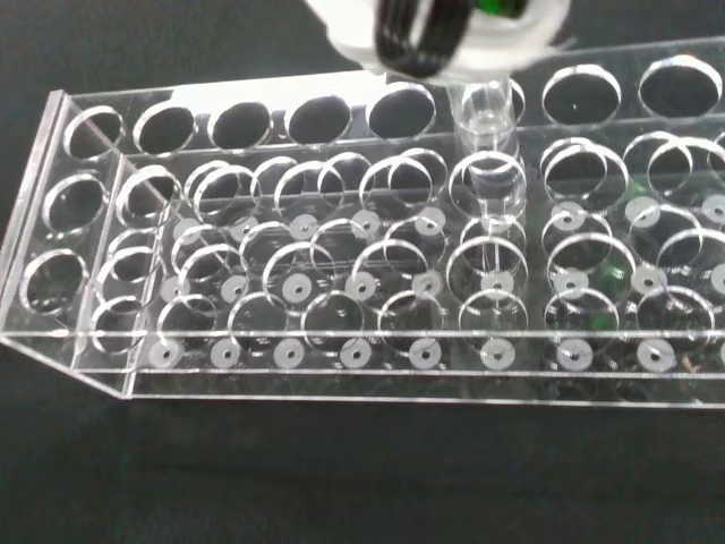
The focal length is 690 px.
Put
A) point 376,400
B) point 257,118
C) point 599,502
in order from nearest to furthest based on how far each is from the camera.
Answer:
point 599,502 → point 376,400 → point 257,118

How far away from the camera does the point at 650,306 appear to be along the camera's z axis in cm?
22.0

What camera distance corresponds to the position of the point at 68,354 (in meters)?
0.22

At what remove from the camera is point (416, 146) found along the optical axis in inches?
8.29

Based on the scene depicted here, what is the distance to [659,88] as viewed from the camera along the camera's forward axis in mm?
262

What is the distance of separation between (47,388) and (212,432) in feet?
0.23

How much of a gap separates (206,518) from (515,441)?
0.10 m

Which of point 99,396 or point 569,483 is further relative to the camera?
point 99,396

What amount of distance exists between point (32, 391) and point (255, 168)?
0.12 m

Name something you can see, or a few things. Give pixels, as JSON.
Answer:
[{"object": "clear test tube", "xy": [488, 170]}]

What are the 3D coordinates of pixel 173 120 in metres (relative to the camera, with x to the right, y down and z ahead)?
(-0.082, -0.066, 0.298)

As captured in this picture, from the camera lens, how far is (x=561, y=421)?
0.22m

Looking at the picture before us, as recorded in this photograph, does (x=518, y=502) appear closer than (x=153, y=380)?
Yes

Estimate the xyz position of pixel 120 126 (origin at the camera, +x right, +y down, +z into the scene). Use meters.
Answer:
(-0.078, -0.047, 0.221)

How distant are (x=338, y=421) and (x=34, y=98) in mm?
217

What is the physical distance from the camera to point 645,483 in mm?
207

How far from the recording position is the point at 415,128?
0.27m

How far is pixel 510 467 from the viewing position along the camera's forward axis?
0.22 metres
